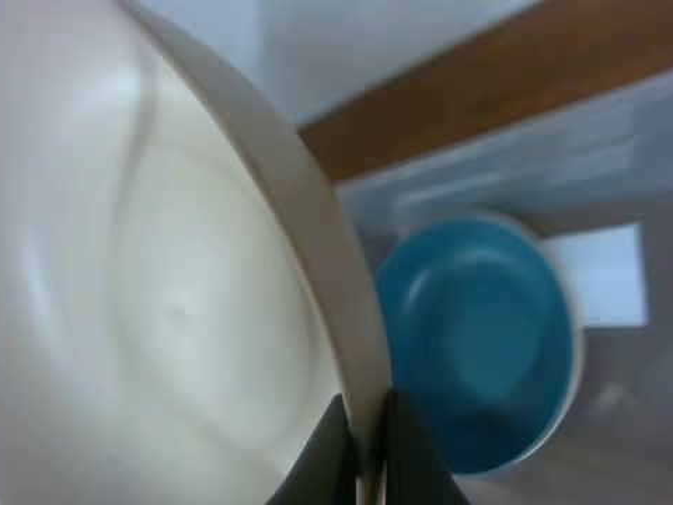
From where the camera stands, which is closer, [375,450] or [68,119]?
[375,450]

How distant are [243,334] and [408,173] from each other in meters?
0.204

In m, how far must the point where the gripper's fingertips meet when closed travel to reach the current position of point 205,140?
0.090

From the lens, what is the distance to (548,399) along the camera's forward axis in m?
0.311

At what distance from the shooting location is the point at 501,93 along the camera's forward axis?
1.387ft

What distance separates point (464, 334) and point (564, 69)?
0.243m

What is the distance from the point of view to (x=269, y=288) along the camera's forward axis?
144 millimetres

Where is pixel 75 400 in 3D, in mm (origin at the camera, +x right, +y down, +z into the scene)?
(-102, 58, 183)

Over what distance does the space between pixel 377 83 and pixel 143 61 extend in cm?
48.3

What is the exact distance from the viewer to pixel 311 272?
76 mm

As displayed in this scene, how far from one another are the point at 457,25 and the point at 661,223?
0.276m

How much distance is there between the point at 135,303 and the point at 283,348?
0.068 meters

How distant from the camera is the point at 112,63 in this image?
0.135 meters

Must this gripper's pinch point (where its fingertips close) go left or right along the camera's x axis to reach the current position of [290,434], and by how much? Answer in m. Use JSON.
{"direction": "left", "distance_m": 0.020}

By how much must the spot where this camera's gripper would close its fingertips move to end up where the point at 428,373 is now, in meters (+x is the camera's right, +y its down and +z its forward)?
(0.081, 0.078, 0.322)

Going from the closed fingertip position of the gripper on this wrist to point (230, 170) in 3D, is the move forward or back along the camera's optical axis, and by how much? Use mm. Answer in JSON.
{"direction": "forward", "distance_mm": 42}

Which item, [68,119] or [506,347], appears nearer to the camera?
[68,119]

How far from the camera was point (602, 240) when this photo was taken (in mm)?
334

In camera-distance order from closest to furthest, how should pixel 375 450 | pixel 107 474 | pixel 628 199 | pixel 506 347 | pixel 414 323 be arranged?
1. pixel 375 450
2. pixel 107 474
3. pixel 628 199
4. pixel 506 347
5. pixel 414 323

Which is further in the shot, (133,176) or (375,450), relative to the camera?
(133,176)

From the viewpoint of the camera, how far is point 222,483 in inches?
6.51

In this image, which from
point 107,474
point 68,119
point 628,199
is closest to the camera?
point 68,119

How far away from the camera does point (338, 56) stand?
1.703 ft

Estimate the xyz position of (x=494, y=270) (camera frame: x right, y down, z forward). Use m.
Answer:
(0.135, 0.015, 0.381)

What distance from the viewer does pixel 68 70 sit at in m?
0.139

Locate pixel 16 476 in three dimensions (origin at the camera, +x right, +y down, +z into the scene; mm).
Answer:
(-115, 81, 169)

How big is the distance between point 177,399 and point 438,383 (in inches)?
11.21
